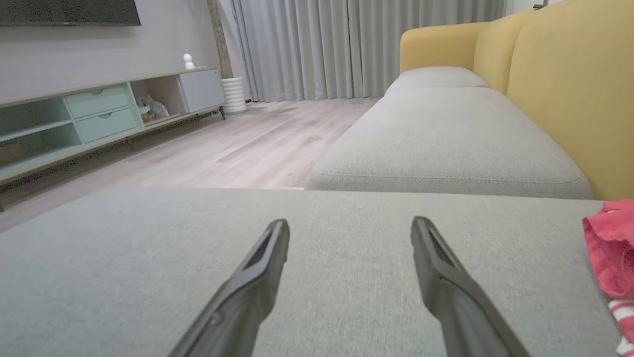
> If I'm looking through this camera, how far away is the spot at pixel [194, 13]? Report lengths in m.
approx. 3.24m
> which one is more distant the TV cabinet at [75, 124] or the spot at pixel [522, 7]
the spot at pixel [522, 7]
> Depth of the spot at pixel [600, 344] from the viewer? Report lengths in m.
approx. 0.16m
